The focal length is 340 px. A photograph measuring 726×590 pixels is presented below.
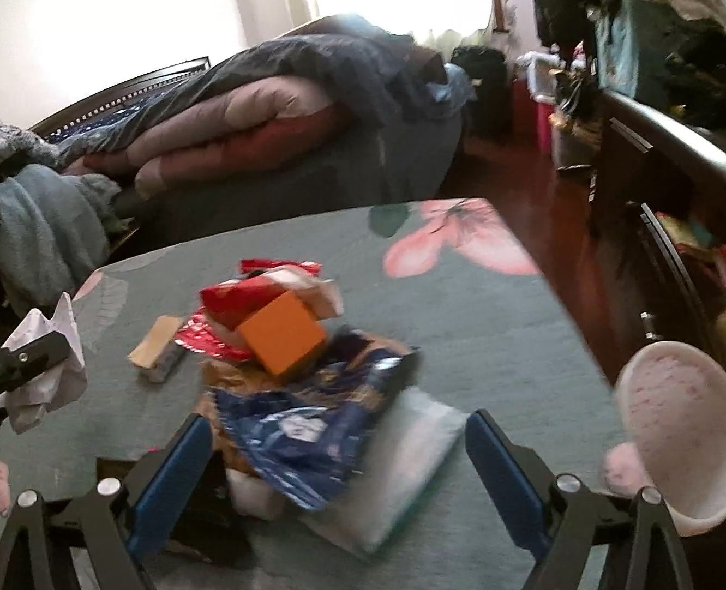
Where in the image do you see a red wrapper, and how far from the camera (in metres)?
[241, 298], 0.185 metres

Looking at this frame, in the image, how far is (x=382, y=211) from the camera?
0.372 meters

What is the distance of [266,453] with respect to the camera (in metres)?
0.118

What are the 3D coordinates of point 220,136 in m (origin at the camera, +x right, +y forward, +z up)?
(-0.269, 0.557, 0.315)

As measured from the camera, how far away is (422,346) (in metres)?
0.217

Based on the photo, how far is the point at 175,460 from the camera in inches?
2.88

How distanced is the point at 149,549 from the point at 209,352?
0.150 m

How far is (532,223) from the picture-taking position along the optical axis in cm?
134.0

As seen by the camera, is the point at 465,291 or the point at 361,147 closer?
the point at 465,291

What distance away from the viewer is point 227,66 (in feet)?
1.651

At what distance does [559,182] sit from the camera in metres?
1.640

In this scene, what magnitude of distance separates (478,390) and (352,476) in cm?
9.0

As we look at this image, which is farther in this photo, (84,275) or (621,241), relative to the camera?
(621,241)

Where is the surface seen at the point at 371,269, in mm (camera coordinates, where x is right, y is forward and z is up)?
(8, 289, 22)

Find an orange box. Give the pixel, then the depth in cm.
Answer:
(282,342), 17.4 cm

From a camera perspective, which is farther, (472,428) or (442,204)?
(442,204)

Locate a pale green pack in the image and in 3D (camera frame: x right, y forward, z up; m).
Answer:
(405, 467), at (0.021, 0.143, -0.081)

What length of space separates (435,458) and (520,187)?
182.3cm

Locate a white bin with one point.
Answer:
(683, 429)

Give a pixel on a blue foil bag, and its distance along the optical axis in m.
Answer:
(318, 429), 0.133 m

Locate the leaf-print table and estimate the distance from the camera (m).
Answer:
(449, 298), 0.249 m

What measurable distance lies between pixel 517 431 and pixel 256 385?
150 millimetres

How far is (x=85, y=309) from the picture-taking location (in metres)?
0.326
